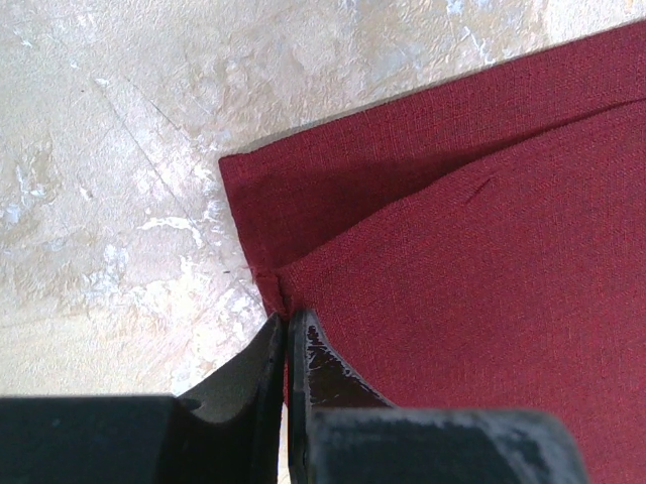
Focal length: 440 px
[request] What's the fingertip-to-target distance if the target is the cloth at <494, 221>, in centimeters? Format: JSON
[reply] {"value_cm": 10.0}
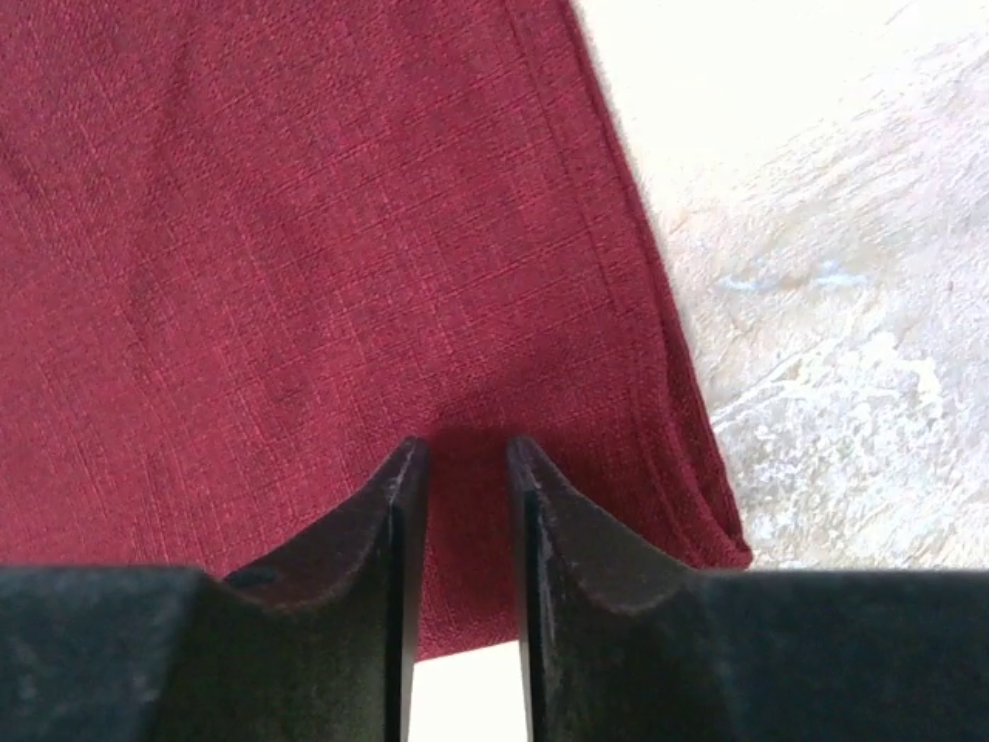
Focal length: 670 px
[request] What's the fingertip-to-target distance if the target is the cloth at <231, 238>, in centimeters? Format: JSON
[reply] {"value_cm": 7.1}
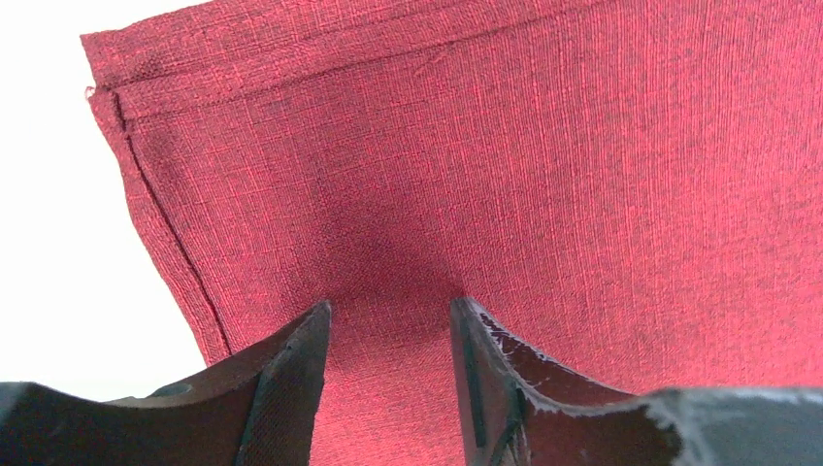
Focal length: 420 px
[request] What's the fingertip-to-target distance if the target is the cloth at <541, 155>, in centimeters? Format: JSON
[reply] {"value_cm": 7.1}
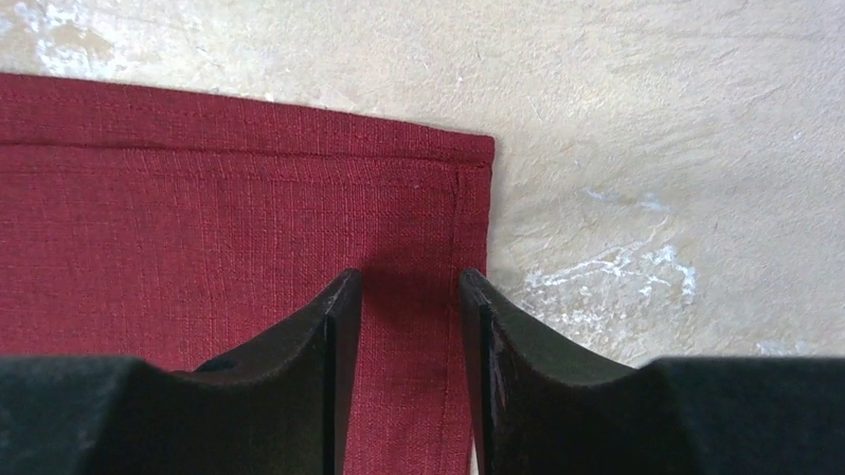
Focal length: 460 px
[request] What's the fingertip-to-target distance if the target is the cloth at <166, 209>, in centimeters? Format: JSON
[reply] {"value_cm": 8.9}
